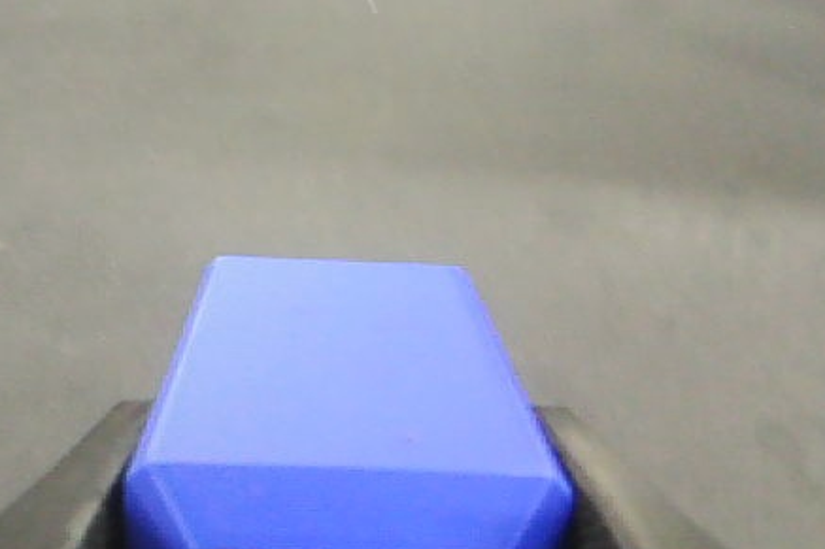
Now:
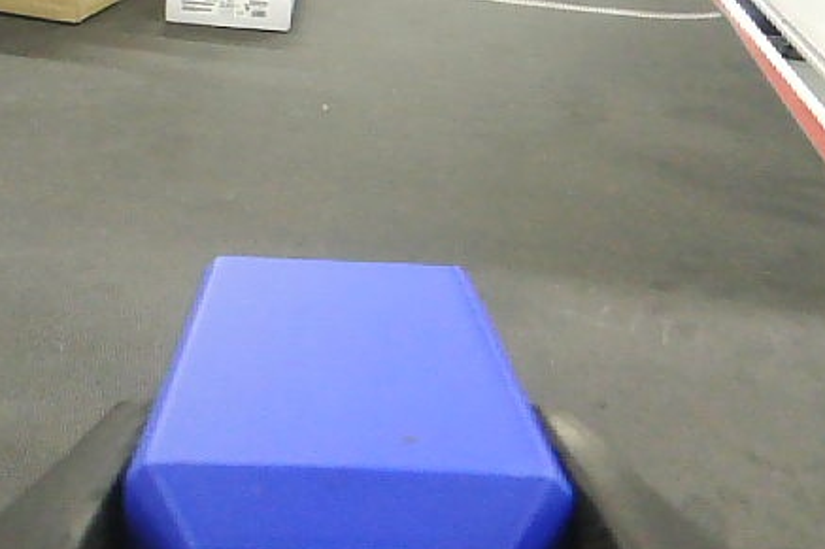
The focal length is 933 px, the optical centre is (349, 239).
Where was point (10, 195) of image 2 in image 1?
[56, 118]
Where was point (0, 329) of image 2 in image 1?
[56, 263]
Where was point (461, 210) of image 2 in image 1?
[519, 114]
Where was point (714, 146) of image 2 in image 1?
[791, 27]
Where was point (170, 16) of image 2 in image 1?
out of view
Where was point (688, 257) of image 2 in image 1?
[762, 156]
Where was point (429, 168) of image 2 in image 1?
[484, 68]
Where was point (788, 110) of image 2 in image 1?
out of view
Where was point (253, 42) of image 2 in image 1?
out of view
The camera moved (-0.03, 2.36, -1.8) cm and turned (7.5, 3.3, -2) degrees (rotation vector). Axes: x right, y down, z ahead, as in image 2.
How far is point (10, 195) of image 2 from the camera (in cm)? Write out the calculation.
Match in image 1: (56, 118)
Lens distortion: small
Corrected for the turn = (56, 118) rotated by (-7.5, -3.3, 2) degrees = (1, 228)
Disparity in y = 228 - 195 = 33 px
Pixels from centre = 228 - 239 = -11 px
Depth = (focal length × move down - pixels from centre × move ahead) / disparity = (933 × 2.36 - (-11) × (-1.8)) / 33 = (2201.88 - 19.8) / 33 = 2182.08 / 33 = 66.1 cm
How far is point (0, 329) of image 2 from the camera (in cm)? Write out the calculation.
Match in image 1: (56, 263)
Lens distortion: small
Corrected for the turn = (56, 263) rotated by (-7.5, -3.3, 2) degrees = (-11, 376)
Disparity in y = 376 - 329 = 47 px
Pixels from centre = 376 - 239 = 137 px
Depth = (focal length × move down - pixels from centre × move ahead) / disparity = (933 × 2.36 - 137 × (-1.8)) / 47 = (2201.88 - (-246.6)) / 47 = 2448.48 / 47 = 52.1 cm
